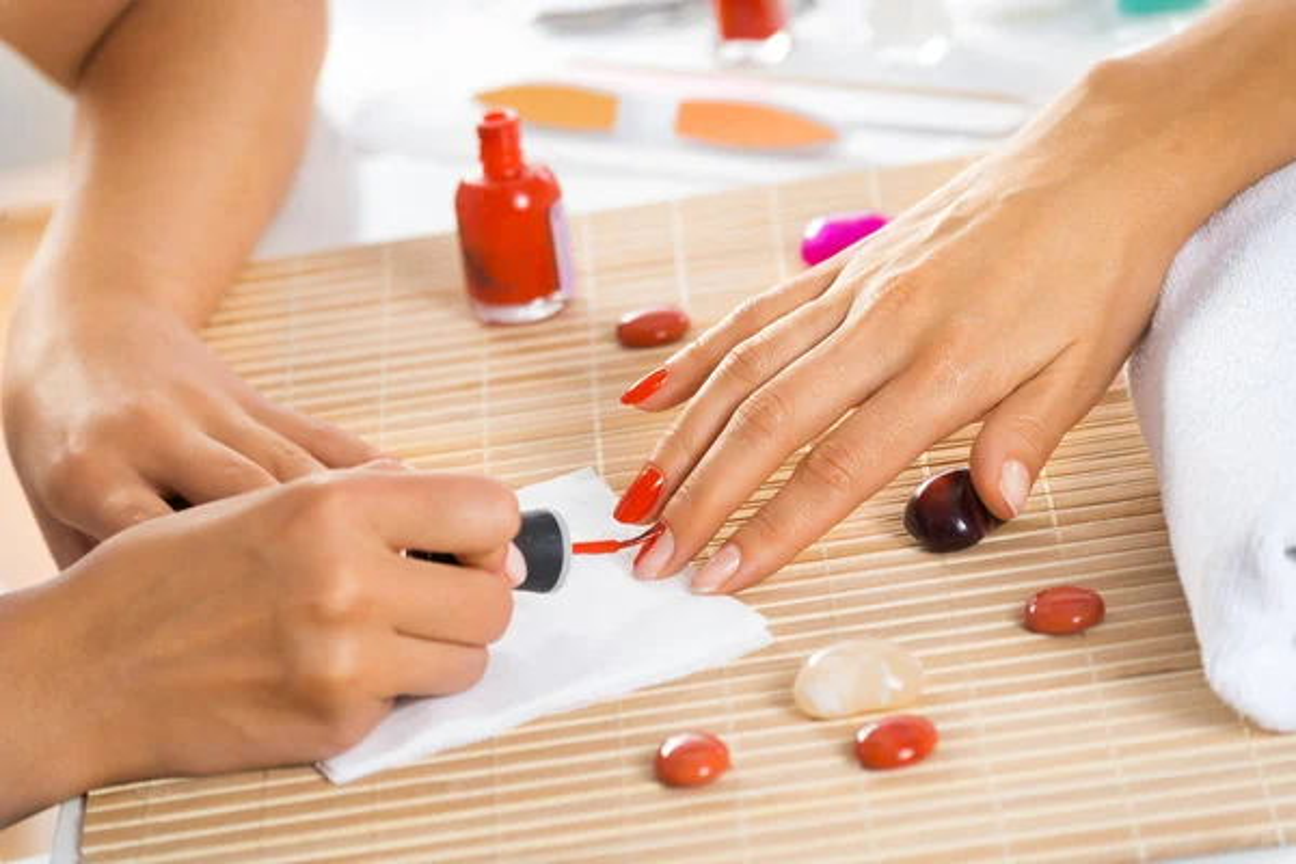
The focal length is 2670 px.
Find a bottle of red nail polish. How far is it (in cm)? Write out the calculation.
Pixel: (513, 230)
Opposite edges: (495, 111), (523, 322)
Size in pixels = √((523 − 495)² + (322 − 111)²) = 213 px
Actual size ≈ 6.9 cm
Depth = focal length × actual size / size in pixels = 2670 × 6.9 / 213 = 86.5 cm
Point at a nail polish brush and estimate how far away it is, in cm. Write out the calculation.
Pixel: (549, 549)
Opposite edges: (409, 556), (659, 534)
Size in pixels = √((659 − 409)² + (556 − 534)²) = 251 px
Actual size ≈ 6.9 cm
Depth = focal length × actual size / size in pixels = 2670 × 6.9 / 251 = 73.4 cm
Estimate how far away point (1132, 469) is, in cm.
75.6
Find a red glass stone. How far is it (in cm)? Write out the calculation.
Pixel: (949, 513)
Opposite edges: (906, 508), (1001, 521)
Size in pixels = √((1001 − 906)² + (521 − 508)²) = 96 px
Actual size ≈ 2.6 cm
Depth = focal length × actual size / size in pixels = 2670 × 2.6 / 96 = 72.3 cm
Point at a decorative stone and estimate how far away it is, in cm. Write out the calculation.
Pixel: (858, 679)
Opposite edges: (793, 690), (921, 670)
Size in pixels = √((921 − 793)² + (690 − 670)²) = 130 px
Actual size ≈ 3.3 cm
Depth = focal length × actual size / size in pixels = 2670 × 3.3 / 130 = 67.8 cm
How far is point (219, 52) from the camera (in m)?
0.960
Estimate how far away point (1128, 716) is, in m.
0.662
